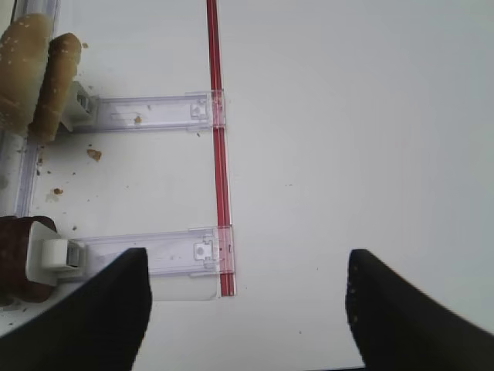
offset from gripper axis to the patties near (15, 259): 15 cm to the left / 7 cm down
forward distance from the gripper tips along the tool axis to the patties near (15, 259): 11 cm
